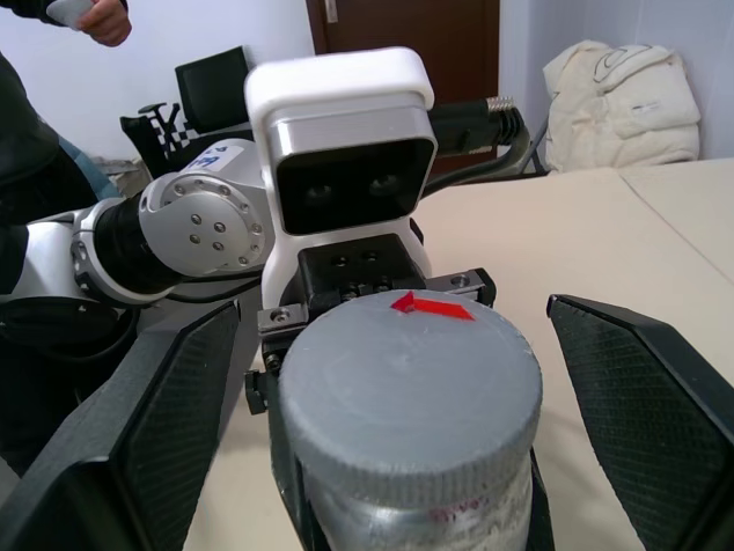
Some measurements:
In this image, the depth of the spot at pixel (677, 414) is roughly 6.5 centimeters.
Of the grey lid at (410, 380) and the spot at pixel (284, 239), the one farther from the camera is the spot at pixel (284, 239).
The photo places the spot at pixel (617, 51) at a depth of 110.5 centimeters.
